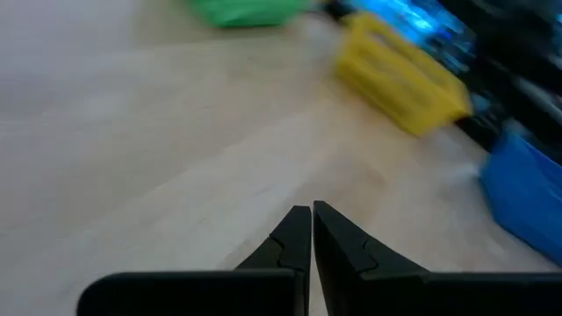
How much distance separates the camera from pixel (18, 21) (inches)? Maybe 6.1 in.
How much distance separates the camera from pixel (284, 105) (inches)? Maybe 9.3 in.
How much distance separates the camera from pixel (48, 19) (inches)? Maybe 6.6 in.
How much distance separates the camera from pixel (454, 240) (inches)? Maybe 9.2 in.
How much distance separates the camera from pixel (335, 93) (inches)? Maybe 11.9 in.
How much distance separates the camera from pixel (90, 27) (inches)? Maybe 7.1 in.
